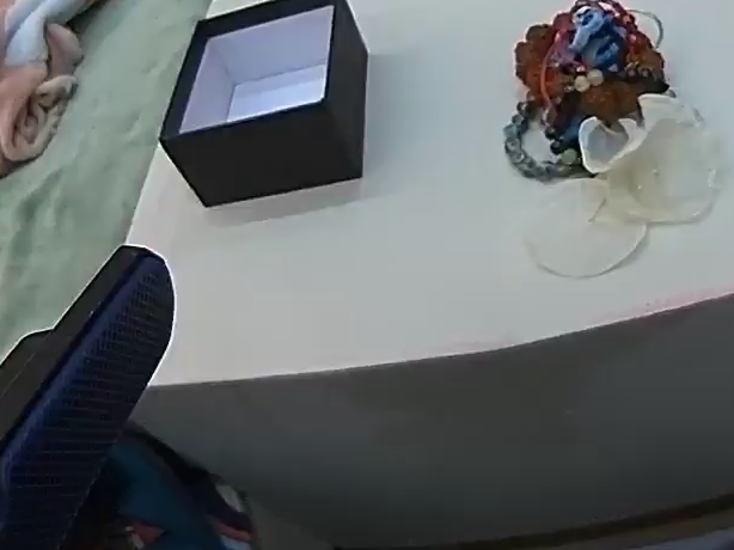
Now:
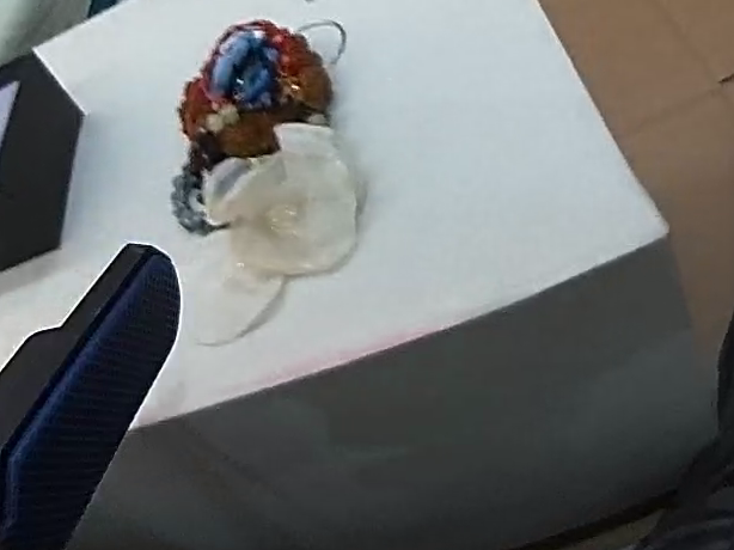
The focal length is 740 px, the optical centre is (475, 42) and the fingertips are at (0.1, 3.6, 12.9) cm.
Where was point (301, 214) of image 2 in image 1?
[664, 172]
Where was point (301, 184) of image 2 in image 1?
[673, 147]
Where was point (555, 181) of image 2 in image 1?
out of view
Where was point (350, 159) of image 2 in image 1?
[709, 131]
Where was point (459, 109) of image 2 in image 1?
out of view
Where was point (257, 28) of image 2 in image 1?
[607, 5]
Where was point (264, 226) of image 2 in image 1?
[628, 179]
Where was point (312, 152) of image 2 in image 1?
[682, 121]
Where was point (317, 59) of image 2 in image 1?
[648, 41]
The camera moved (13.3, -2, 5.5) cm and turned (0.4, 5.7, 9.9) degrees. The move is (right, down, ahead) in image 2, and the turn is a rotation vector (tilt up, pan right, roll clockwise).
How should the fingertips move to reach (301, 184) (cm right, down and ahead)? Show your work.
Same point in image 1: (673, 147)
Lens distortion: small
Without the rotation = (673, 147) rotated by (-0.4, -5.7, -9.9) degrees = (611, 121)
Shift in x = 611 - 301 = 310 px
Pixels from centre = 611 - 475 = 136 px
Depth = (focal length * move right - pixels from centre * move ahead) / shift = (740 * 13.3 - 136 * 5.5) / 310 = (9842 - 748) / 310 = 9094 / 310 = 29.3 cm
Right of the camera ≈ -7.1 cm
Down from the camera ≈ 5.8 cm
Offset = (right, down, depth) - fingertips = (-7.1, 5.8, 29.3) - (0.1, 3.6, 12.9) = (-7.2, 2.2, 16.4) cm
Would the fingertips close on that exact spot? no
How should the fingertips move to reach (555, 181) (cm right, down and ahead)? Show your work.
Same point in image 1: out of view, so can't triangulate
Estimated depth ≈ 26.8 cm
Right of the camera = (x - centre x) * depth / focal length = (555 - 475) * 26.8 / 740 = 2.9 cm
Down from the camera = (y - centre y) * depth / focal length = (181 - 42) * 26.8 / 740 = 5.0 cm
Offset = (right, down, depth) - fingertips = (2.9, 5.0, 26.8) - (0.1, 3.6, 12.9) = (2.8, 1.4, 13.9) cm
Would the fingertips close on that exact spot? no
